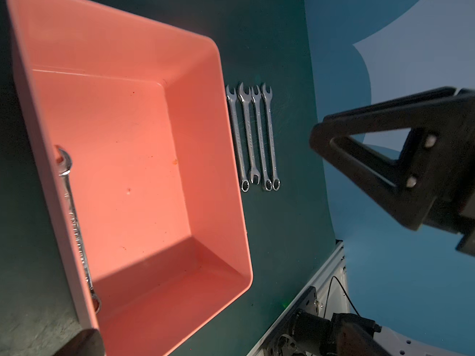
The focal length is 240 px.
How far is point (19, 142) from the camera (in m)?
0.19
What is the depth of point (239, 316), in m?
0.37
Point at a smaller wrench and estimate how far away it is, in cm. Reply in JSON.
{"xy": [266, 94], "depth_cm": 41.4}
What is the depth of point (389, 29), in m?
0.48
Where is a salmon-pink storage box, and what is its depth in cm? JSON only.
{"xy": [119, 80], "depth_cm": 24.0}
